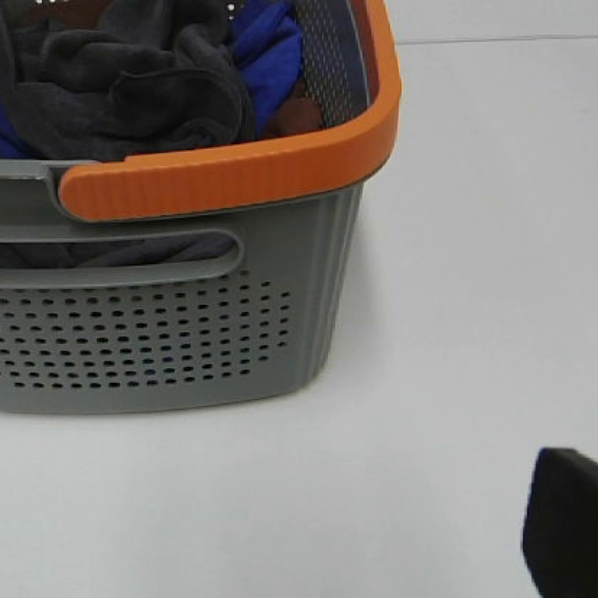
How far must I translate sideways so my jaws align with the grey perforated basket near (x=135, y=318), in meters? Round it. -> left: 0.05m
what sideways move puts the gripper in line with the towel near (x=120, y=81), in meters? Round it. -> left: 0.08m
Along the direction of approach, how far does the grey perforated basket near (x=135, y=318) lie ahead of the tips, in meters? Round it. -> 0.22m
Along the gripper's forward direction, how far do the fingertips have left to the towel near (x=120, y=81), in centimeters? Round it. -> 40cm
